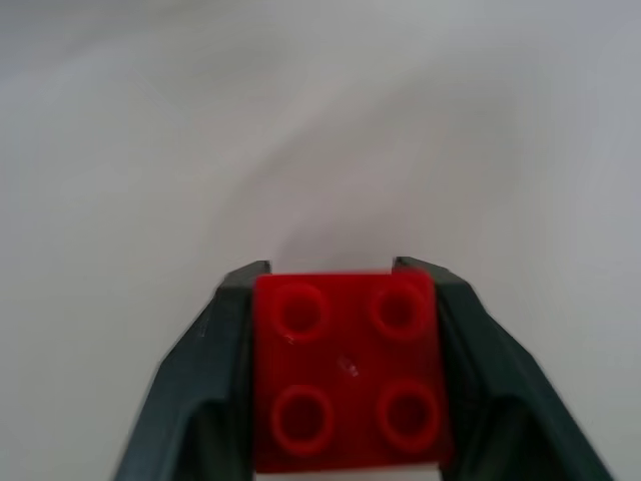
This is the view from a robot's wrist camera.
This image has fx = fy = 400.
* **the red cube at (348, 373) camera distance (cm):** 6
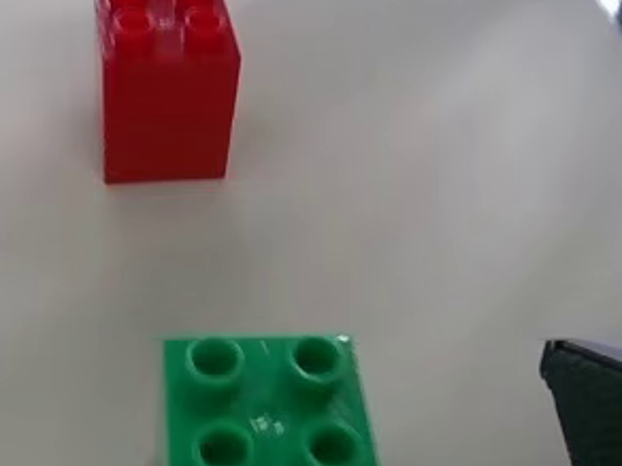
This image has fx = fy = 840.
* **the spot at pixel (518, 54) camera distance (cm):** 28
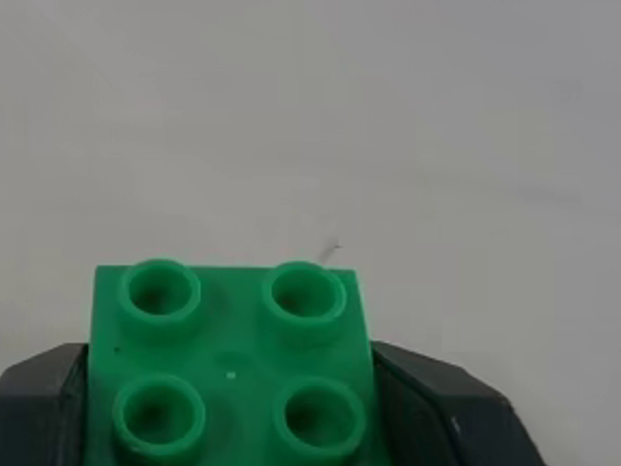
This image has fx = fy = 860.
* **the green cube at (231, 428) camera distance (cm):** 8
